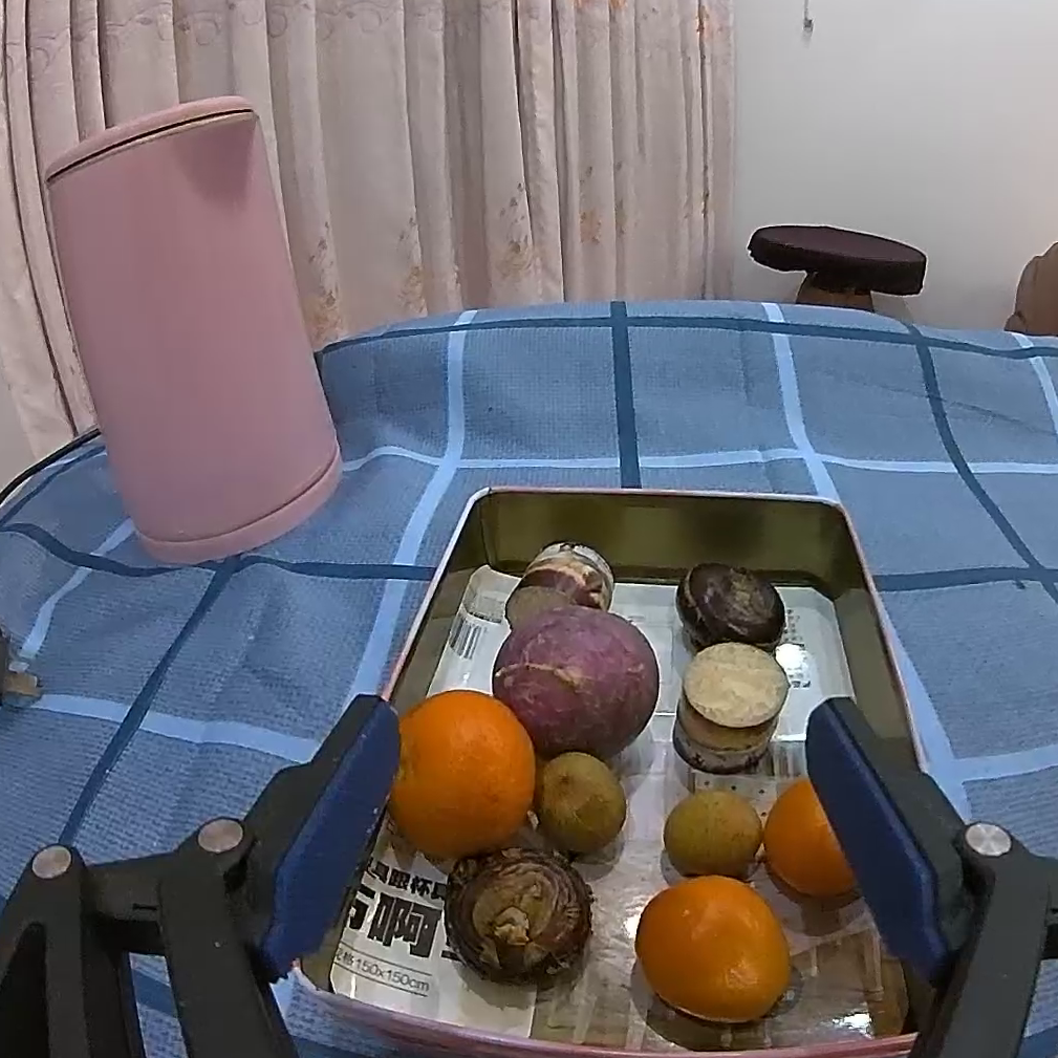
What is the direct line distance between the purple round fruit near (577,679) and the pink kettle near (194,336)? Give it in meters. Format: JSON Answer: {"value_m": 0.239}
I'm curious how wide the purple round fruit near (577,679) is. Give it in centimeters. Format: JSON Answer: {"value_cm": 4.9}
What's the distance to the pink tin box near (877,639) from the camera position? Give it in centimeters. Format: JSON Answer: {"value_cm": 19.3}
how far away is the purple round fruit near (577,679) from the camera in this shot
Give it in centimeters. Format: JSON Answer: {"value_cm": 17.6}
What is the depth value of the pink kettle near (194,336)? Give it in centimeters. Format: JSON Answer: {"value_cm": 25.0}
